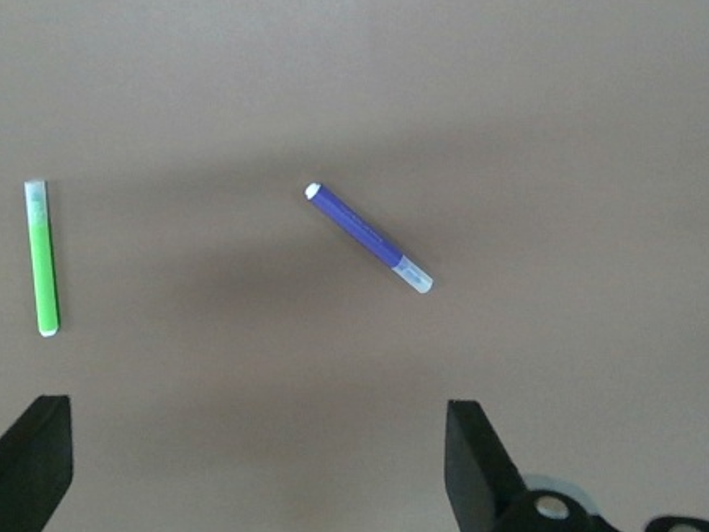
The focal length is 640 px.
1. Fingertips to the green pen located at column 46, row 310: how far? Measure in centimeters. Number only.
41.7
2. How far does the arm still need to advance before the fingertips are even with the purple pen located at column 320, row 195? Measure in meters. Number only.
0.349
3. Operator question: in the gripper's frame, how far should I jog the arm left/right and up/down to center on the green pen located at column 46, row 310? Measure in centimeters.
left: 20.2 / down: 8.2
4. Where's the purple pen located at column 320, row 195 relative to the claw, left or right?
right
